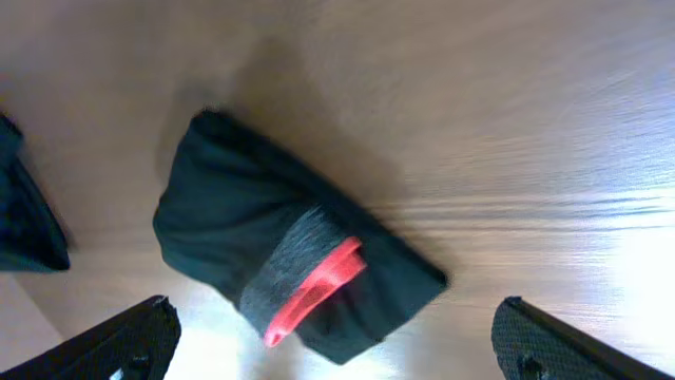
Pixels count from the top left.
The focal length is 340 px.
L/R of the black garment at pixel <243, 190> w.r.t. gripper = left
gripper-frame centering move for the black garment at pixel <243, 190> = left: 73 mm, down: 42 mm
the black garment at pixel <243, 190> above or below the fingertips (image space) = above
